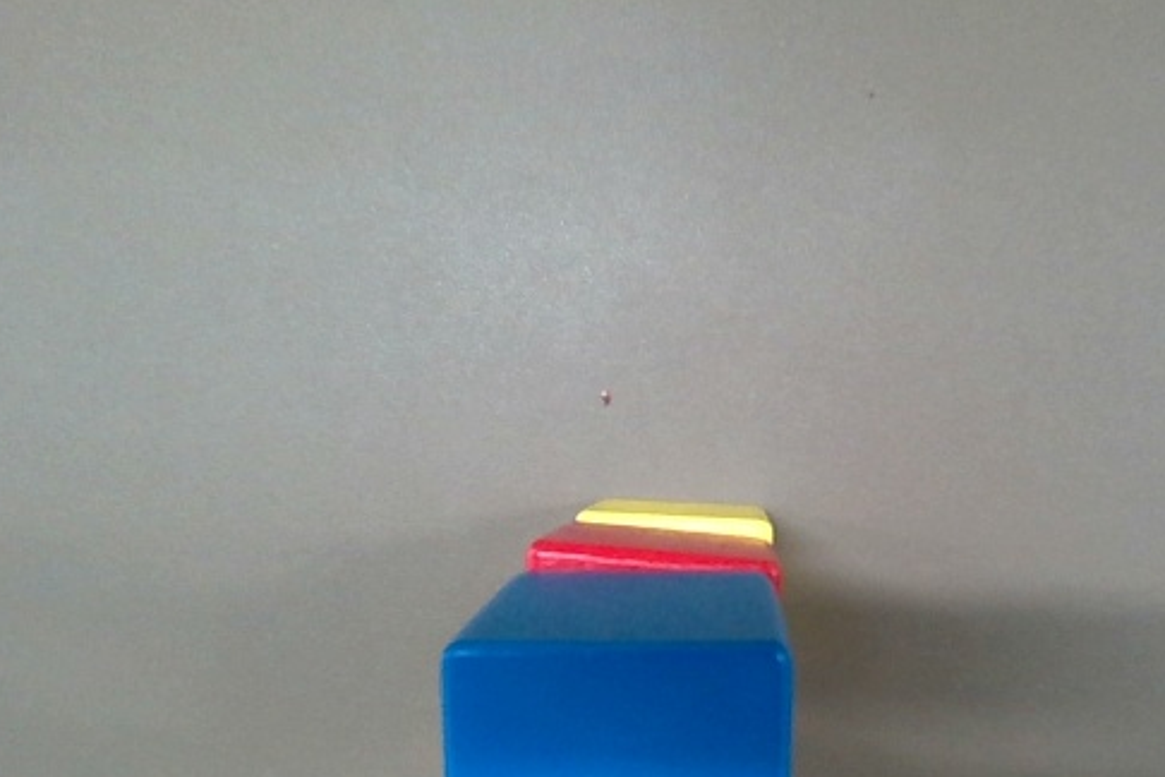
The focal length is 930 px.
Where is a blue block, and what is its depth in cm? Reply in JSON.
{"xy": [619, 706], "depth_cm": 12.7}
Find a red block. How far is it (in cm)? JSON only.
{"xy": [581, 545], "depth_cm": 18.8}
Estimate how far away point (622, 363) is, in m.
0.271
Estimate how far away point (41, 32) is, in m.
0.268
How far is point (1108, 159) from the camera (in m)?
0.261
